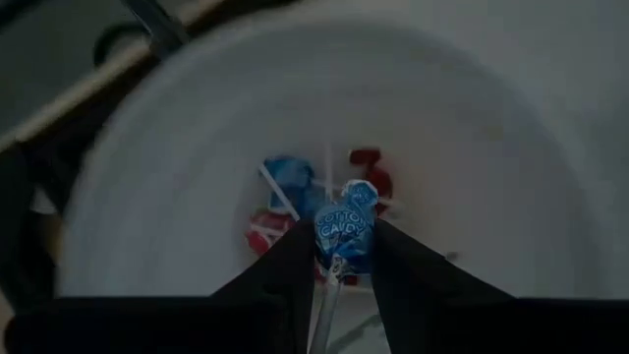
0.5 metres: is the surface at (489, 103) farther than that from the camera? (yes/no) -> no
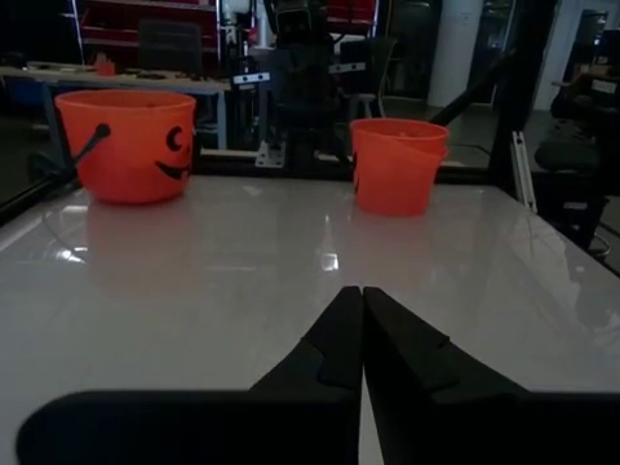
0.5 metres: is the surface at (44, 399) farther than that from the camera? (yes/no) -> no
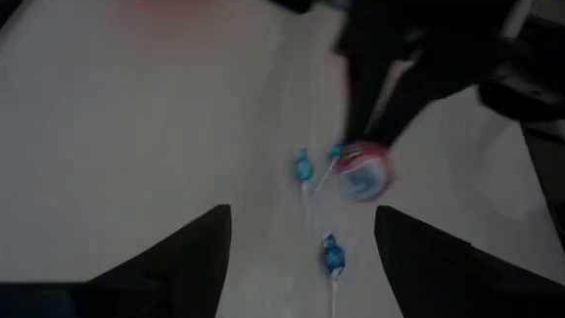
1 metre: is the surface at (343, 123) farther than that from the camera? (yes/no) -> no
